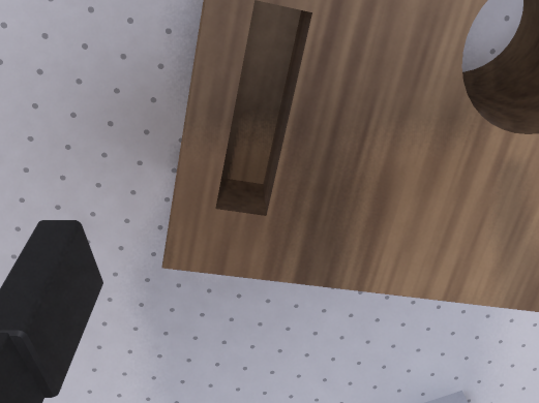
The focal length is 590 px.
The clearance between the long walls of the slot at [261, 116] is 1.3 cm.
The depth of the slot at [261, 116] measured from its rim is 1.9 cm.
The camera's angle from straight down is 28°.
